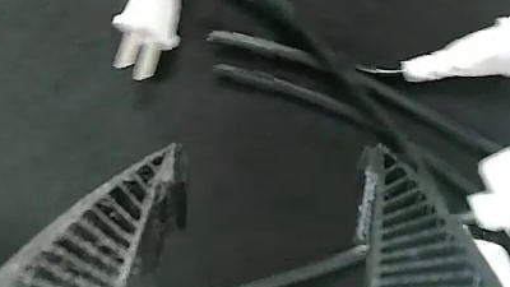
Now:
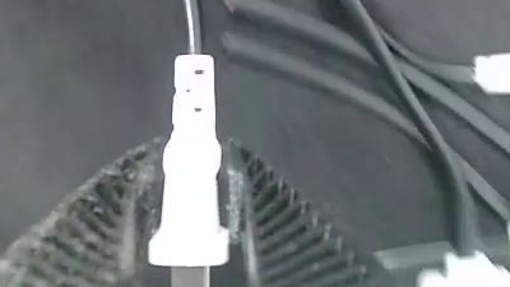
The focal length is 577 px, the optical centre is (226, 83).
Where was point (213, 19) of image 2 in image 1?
[202, 50]
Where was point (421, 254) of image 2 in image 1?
hidden
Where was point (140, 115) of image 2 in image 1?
[151, 128]
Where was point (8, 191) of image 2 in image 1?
[48, 204]
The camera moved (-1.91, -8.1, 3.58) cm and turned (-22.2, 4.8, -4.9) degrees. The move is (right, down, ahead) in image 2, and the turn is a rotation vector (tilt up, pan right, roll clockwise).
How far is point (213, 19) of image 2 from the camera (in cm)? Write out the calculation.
Match in image 1: (202, 50)
Lens distortion: small
With the camera's turn undone = (202, 50) rotated by (22.2, -4.8, 4.9) degrees = (161, -197)
Parallax in y = -197 − 19 = -216 px
Pixels from centre = -197 − 83 = -280 px
Depth = (focal length × move down − pixels from centre × move ahead) ÷ parallax = (577 × (-8.1) − (-280) × 3.58) ÷ (-216) = (-4673.7 − (-1002.4)) ÷ (-216) = -3671.3 ÷ (-216) = 17.0 cm
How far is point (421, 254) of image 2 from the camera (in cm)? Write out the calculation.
Match in image 1: hidden, so can't triangulate
Depth by eye ≈ 17.8 cm
